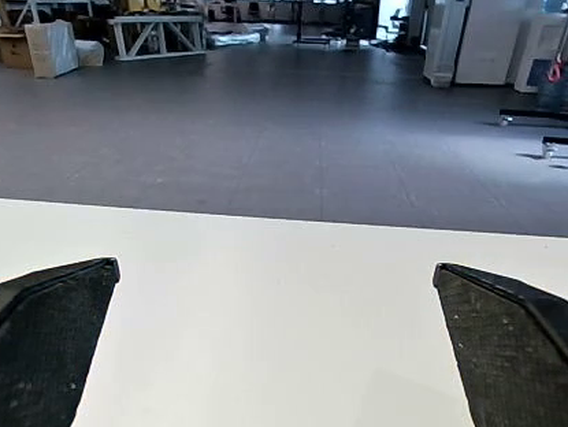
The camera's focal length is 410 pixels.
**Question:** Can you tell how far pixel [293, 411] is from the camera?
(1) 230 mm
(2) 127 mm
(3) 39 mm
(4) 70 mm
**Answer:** 1

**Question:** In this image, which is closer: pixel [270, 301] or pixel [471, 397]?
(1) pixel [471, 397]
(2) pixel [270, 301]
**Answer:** 1

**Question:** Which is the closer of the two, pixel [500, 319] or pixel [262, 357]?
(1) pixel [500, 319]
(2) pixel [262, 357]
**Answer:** 1

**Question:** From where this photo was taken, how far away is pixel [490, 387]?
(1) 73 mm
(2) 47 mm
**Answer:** 1

